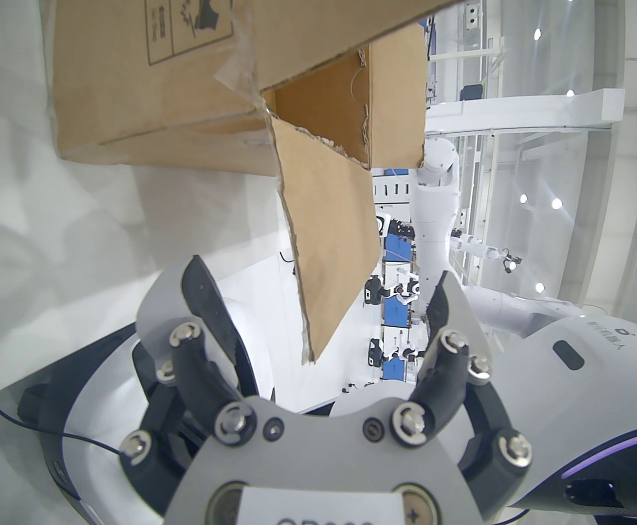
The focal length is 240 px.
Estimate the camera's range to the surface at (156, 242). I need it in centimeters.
21.5 centimeters
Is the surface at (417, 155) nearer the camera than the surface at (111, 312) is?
Nope
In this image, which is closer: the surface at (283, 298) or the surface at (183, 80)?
The surface at (183, 80)
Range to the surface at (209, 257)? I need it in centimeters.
27.7 centimeters
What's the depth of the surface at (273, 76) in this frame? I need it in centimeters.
8.3 centimeters
